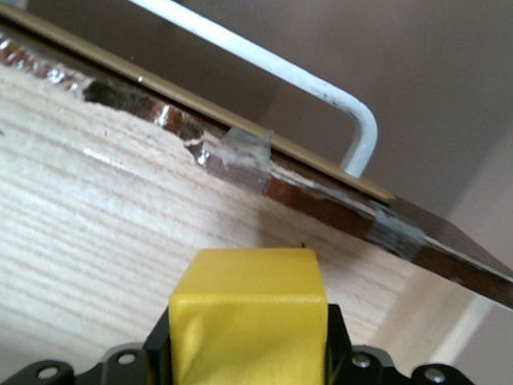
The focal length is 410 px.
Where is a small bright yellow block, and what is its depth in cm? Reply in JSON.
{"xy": [246, 307], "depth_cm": 12.5}
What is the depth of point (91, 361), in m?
0.230
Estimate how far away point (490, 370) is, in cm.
39.0
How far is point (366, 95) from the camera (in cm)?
30.5
